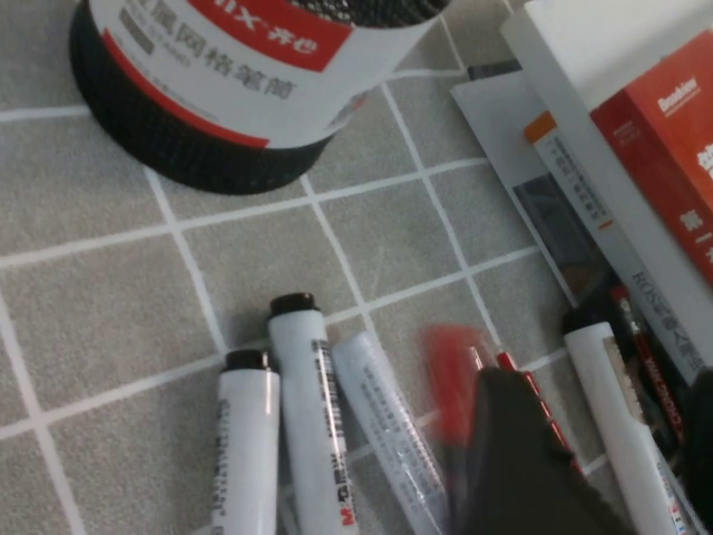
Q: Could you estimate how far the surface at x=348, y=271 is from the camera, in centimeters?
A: 21.0 centimeters
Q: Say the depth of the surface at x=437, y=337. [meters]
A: 0.216 meters
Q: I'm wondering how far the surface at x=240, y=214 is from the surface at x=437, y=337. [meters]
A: 0.073 meters
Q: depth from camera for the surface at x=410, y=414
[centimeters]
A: 18.9 centimeters
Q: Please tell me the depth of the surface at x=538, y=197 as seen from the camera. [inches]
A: 10.4 inches
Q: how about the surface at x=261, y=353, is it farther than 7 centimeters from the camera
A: Yep
